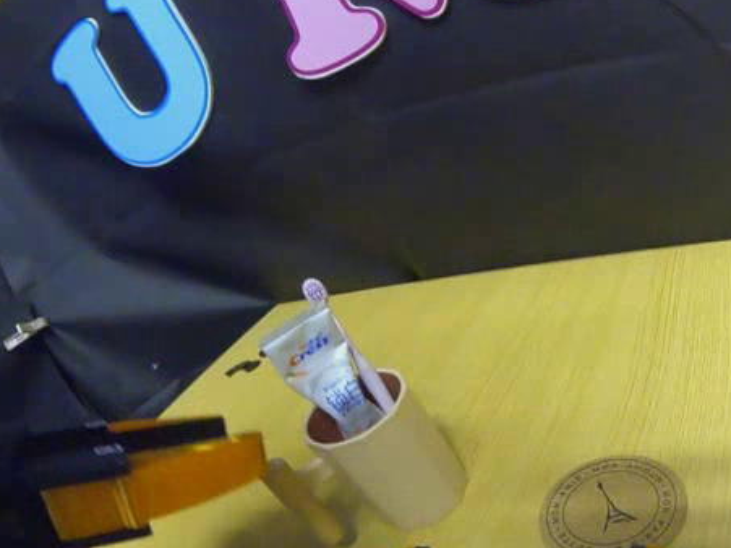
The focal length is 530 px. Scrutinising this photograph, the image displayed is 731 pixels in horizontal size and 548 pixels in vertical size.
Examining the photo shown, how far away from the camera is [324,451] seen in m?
0.297

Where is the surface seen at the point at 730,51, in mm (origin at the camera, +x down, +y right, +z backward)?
(-219, 269, -308)

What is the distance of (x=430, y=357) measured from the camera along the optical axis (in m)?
0.514

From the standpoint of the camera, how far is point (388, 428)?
0.293 meters

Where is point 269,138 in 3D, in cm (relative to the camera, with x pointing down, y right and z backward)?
(-18.8, -12.6, -62.3)

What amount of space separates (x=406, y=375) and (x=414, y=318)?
0.119m

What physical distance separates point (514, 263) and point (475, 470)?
330 millimetres

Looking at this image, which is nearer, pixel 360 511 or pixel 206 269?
pixel 360 511

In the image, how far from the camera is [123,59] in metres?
0.628

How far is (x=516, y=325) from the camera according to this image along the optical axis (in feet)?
1.606

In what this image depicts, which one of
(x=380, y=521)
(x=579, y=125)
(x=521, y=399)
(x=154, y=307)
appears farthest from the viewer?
(x=154, y=307)

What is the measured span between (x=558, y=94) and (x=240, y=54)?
0.361 meters

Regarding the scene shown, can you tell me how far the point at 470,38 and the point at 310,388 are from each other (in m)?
0.360

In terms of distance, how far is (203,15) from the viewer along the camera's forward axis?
0.533 metres

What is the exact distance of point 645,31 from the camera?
339 millimetres

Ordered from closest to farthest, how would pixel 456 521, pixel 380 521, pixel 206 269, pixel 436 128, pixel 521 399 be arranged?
pixel 456 521 < pixel 380 521 < pixel 521 399 < pixel 436 128 < pixel 206 269

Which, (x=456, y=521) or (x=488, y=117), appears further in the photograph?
(x=488, y=117)

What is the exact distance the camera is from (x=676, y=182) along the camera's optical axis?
0.418 meters

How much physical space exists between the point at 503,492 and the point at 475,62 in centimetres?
40.6

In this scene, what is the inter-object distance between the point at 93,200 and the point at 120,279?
196 millimetres

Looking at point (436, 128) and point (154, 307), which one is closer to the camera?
point (436, 128)

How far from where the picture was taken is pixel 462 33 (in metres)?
0.424

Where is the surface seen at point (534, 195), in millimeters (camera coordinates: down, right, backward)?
(-95, 170, -515)
